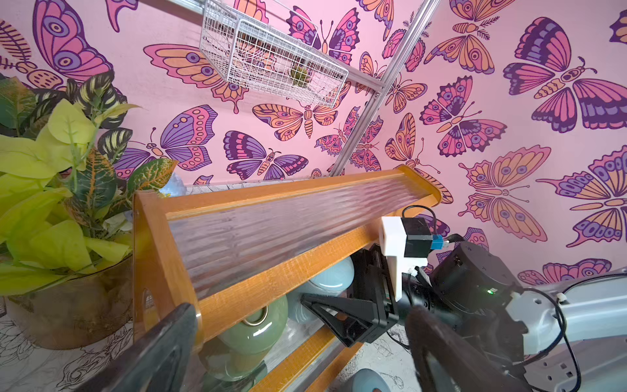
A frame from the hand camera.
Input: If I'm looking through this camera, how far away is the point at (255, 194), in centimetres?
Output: 22 cm
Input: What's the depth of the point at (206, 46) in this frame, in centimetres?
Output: 46 cm
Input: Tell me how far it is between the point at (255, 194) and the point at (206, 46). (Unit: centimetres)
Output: 40 cm
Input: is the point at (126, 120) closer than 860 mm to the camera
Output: yes
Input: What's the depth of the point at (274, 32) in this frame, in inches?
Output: 18 in
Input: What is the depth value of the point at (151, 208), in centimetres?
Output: 14 cm
